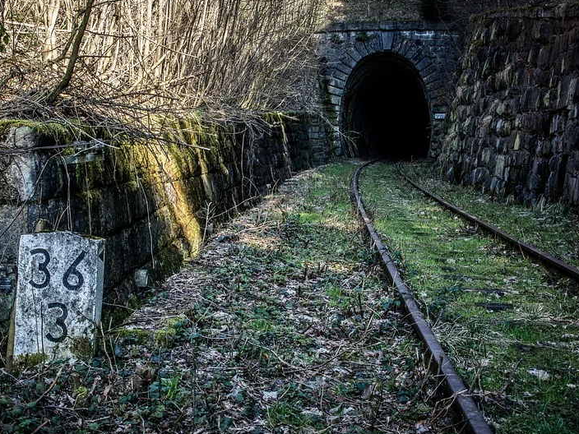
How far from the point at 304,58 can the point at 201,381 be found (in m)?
18.3

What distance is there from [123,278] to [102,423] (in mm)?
1896

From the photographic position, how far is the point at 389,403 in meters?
3.77

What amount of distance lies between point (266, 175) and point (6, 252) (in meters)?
9.23

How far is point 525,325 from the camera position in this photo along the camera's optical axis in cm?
506

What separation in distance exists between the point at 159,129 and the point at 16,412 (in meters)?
3.70

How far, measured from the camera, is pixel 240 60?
1088cm

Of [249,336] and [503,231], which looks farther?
[503,231]

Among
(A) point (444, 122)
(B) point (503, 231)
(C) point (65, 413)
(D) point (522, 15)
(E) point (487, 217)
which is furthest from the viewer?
(A) point (444, 122)

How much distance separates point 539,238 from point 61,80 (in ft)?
21.2

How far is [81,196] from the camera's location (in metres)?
4.51

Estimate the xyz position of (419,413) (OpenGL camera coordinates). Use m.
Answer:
(0.75, -1.14, -3.61)

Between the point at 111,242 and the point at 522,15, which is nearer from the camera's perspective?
the point at 111,242

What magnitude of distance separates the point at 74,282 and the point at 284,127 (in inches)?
497

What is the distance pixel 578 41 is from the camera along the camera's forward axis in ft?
35.2

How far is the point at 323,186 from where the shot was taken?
49.2ft

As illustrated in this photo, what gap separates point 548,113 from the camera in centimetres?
1167

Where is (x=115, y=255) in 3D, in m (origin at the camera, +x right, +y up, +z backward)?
(-1.44, -0.32, -5.00)

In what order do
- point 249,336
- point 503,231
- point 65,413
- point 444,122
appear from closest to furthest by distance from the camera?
point 65,413 → point 249,336 → point 503,231 → point 444,122

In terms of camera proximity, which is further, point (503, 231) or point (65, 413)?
point (503, 231)

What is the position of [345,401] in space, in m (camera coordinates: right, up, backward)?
(0.35, -1.15, -3.83)

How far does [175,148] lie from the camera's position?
7161mm

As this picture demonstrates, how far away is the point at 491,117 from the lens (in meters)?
15.0
